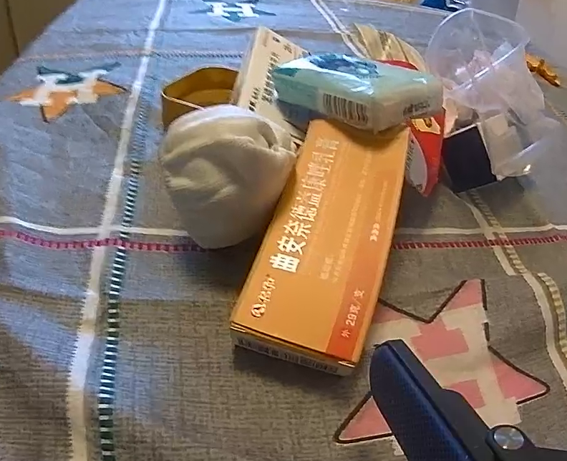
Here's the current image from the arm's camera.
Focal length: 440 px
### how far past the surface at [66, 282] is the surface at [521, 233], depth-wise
approx. 7 cm

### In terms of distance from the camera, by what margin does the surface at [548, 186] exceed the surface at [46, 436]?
approx. 16 cm

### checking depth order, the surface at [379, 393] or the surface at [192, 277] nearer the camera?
the surface at [379, 393]

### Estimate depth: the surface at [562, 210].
approx. 26 cm

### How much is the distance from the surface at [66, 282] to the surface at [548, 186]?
approx. 32 cm

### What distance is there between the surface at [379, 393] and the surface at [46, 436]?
approx. 11 cm

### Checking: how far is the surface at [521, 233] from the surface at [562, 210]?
approx. 6 cm

